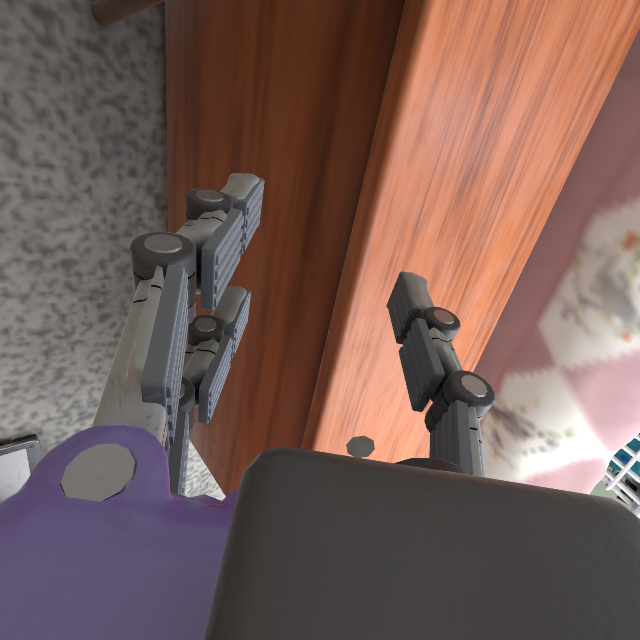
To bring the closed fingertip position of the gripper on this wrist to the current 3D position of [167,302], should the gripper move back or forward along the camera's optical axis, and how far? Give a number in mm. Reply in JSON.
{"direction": "back", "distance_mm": 83}

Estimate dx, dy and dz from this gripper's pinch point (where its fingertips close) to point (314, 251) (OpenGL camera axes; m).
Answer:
(-0.007, 0.058, -0.201)

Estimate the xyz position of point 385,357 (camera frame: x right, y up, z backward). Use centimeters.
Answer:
(7.4, -4.2, -40.3)

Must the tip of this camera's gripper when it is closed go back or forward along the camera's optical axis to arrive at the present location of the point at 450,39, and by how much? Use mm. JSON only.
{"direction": "forward", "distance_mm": 86}

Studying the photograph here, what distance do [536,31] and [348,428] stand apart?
16.53 inches

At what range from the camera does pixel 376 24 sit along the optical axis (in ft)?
0.85

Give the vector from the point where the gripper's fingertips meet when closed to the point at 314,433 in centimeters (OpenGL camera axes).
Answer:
(-0.8, -13.4, -23.4)

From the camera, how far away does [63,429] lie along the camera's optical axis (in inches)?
29.40

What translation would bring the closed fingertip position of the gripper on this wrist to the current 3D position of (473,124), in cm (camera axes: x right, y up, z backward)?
(12.8, 15.5, -14.9)

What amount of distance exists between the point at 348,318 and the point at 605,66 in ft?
1.45

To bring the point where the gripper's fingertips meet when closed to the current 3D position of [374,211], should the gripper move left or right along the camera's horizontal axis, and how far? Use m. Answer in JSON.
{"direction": "right", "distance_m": 0.040}

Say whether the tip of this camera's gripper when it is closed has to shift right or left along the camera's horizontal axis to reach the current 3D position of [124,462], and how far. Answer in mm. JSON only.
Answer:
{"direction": "left", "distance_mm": 26}

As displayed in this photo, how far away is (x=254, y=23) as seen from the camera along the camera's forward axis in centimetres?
35.8

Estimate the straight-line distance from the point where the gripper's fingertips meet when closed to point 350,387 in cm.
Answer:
24.4

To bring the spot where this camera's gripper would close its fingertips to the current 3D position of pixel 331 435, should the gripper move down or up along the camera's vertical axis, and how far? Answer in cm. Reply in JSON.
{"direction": "down", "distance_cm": 14.2}

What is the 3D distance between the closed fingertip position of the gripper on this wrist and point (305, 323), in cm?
23.5

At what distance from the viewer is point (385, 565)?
2.0 cm

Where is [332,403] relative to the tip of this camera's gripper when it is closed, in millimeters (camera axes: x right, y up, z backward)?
(11, -98, -219)

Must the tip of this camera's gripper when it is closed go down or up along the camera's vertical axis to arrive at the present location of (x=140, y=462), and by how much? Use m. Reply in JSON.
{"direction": "down", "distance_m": 0.028}

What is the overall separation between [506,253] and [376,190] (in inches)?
12.39
